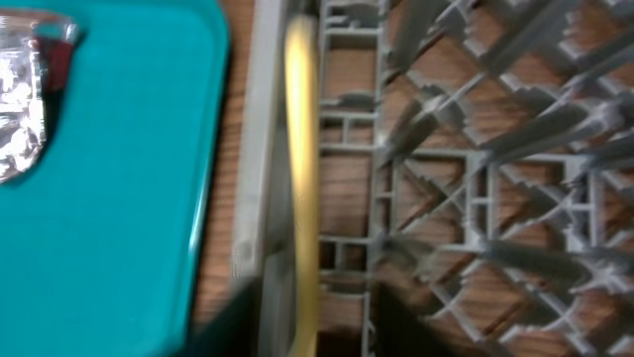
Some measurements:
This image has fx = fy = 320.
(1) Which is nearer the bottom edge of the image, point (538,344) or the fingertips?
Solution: Point (538,344)
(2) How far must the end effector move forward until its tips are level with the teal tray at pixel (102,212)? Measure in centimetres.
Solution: Approx. 11.1 centimetres
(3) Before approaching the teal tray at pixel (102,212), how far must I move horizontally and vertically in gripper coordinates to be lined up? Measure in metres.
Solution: Left 0.142 metres and down 0.039 metres
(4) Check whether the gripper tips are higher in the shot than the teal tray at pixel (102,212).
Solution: No
